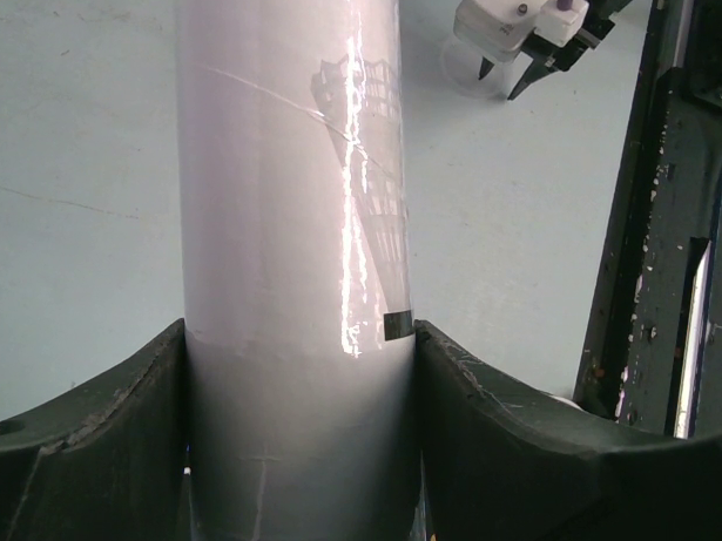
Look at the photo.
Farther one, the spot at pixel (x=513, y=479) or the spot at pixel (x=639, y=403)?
The spot at pixel (x=639, y=403).
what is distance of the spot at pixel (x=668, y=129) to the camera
48.8cm.
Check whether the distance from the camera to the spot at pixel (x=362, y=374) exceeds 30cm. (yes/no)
No.
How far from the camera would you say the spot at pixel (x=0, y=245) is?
32.1cm.
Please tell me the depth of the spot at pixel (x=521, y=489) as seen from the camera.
7.3cm.
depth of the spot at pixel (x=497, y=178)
43.0cm.
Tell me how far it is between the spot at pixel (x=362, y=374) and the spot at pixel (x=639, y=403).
36.8cm.
